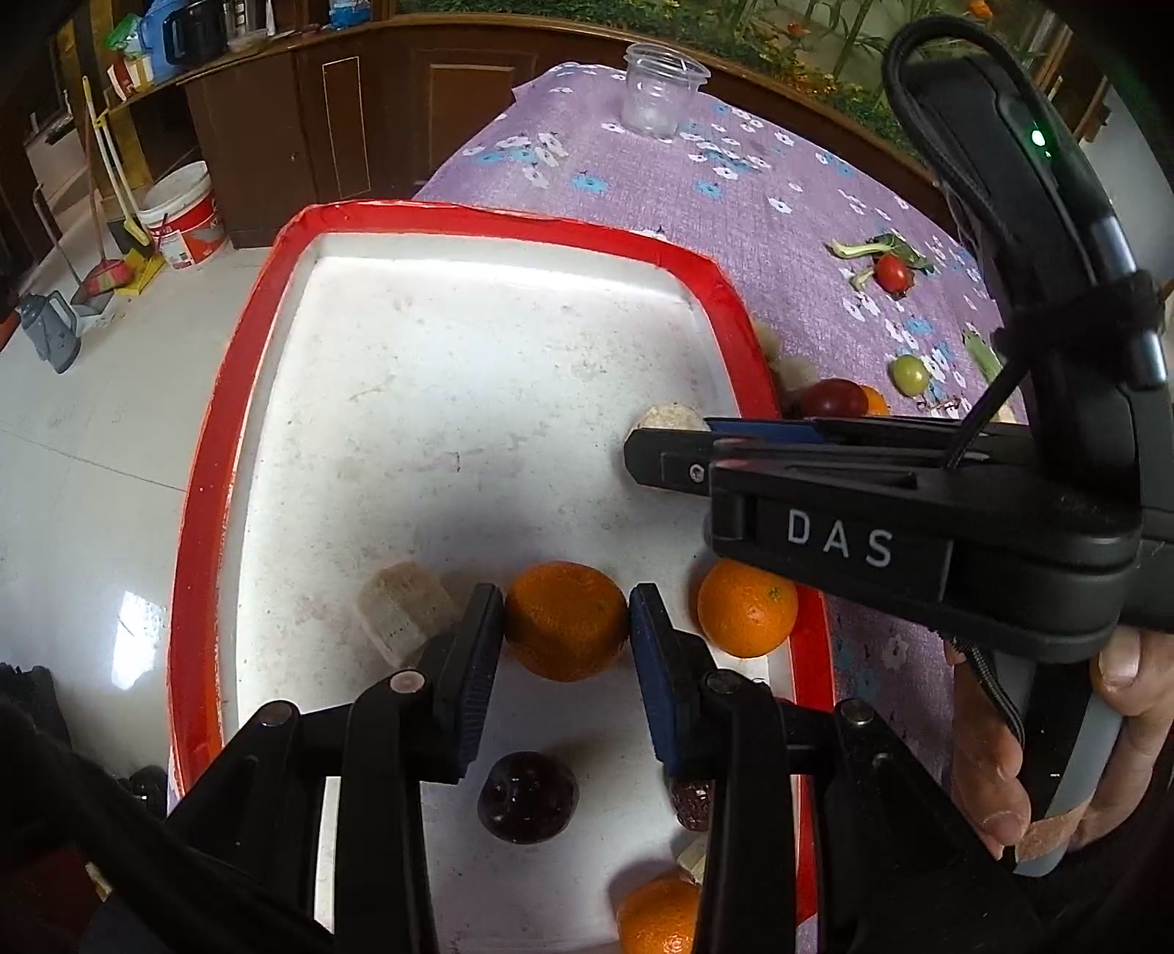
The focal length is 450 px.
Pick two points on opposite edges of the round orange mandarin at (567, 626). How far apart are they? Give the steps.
Physical span ~ 3.3 cm
Endpoints: (567, 561), (567, 682)
Span in pixels = 682 - 561 = 121 px
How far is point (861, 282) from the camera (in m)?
0.283
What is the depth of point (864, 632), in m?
0.168
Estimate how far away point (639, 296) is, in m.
0.212
